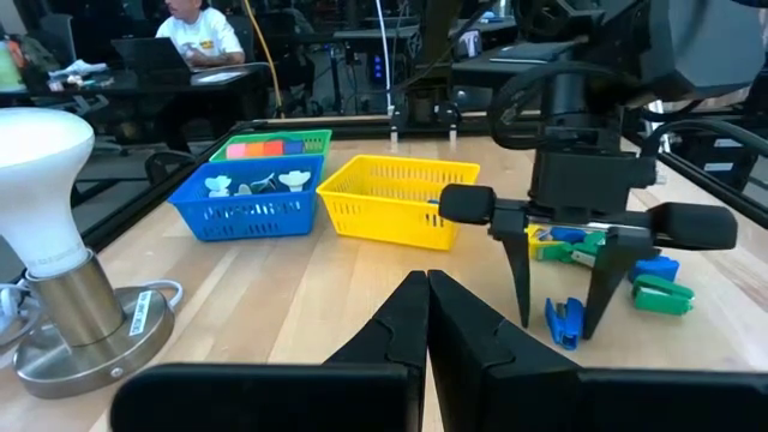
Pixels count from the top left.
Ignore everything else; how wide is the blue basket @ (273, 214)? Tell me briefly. 14.4 cm wide.
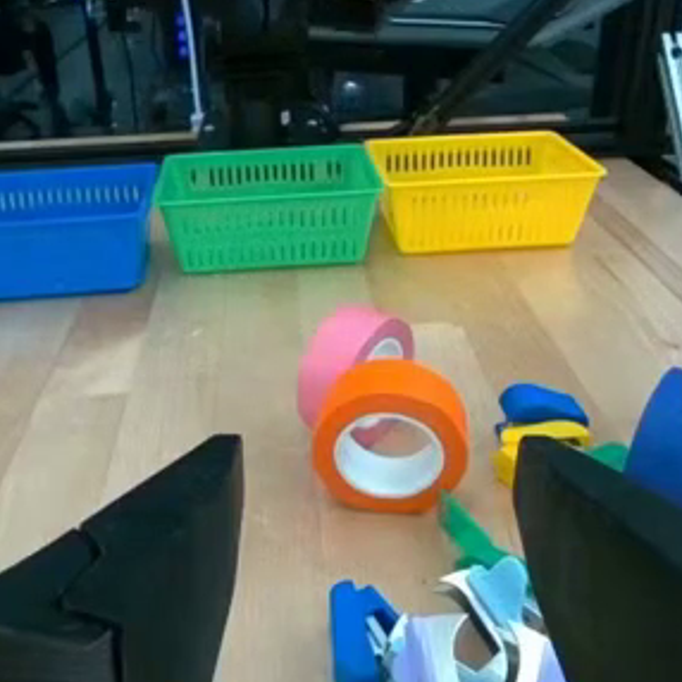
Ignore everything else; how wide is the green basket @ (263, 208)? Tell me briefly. 13.7 cm wide.
